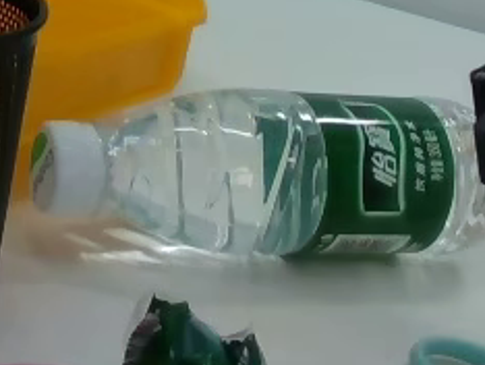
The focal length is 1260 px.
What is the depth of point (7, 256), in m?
0.437
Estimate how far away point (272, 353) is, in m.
0.408
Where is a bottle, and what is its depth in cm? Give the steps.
Position in the image: (229, 173)
Edge pixels: (265, 253), (271, 91)
Apparent size = √((271 − 265)² + (253 − 91)²) = 162 px
Real size ≈ 5.8 cm
Distance = focal length × real size / apparent size = 1260 × 5.8 / 162 = 45.1 cm
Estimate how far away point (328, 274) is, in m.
0.467
